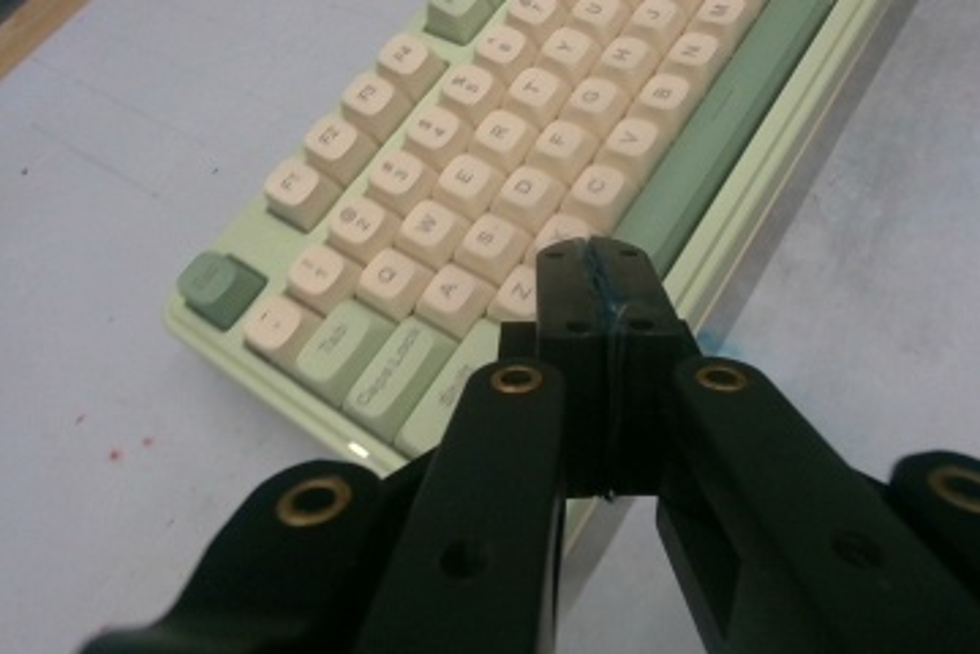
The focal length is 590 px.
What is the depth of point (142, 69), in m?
0.287
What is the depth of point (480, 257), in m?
0.164
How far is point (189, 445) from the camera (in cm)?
19.3
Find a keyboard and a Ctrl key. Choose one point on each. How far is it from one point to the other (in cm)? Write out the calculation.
Keyboard: pixel (545, 121), depth ≈ 18.4 cm
Ctrl key: pixel (221, 284), depth ≈ 17.0 cm
Gap in the image plane ≈ 10.7 cm
Depth gap = 18.4 - 17.0 = 1.4 cm
Distance = √(gap in the image plane² + depth gap²) = √(10.7² + 1.4²) = 10.8 cm
